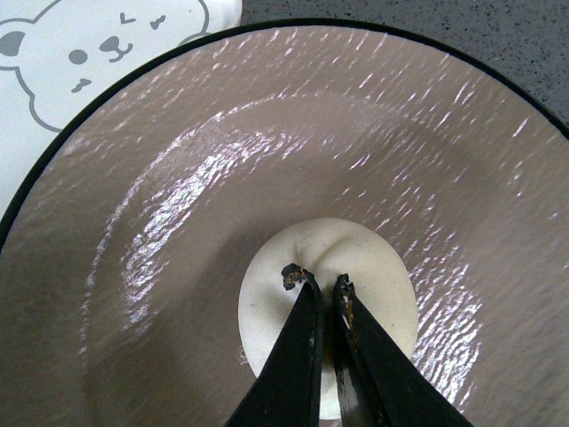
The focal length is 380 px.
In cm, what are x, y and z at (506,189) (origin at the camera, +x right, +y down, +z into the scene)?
(8.5, -0.9, 14.1)

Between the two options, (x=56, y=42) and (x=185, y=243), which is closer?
(x=185, y=243)

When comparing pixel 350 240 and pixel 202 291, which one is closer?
pixel 350 240

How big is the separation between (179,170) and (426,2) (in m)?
0.180

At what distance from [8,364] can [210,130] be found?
10.1cm

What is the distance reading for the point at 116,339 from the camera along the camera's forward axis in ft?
0.417

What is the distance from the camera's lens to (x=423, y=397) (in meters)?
0.062

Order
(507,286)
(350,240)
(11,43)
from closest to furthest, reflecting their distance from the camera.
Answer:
(350,240), (507,286), (11,43)

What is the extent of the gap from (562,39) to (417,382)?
0.236 metres

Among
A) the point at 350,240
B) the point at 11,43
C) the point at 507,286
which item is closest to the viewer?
the point at 350,240

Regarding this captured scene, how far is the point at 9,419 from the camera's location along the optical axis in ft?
0.343

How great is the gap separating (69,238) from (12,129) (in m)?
0.105

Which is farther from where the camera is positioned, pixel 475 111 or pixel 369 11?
pixel 369 11

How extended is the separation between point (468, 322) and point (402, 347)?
0.053m

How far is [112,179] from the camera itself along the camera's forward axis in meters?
0.135

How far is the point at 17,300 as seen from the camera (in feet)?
0.374

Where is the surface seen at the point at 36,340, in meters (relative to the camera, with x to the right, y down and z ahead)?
(-0.077, 0.039, 0.115)

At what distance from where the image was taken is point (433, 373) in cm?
13.0

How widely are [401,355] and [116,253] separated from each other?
0.106 metres

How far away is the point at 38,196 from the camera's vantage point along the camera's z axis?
0.121 metres

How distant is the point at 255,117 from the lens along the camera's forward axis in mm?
153

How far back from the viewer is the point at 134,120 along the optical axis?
137 mm

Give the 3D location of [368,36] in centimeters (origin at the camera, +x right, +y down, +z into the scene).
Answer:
(3.3, -6.9, 14.5)
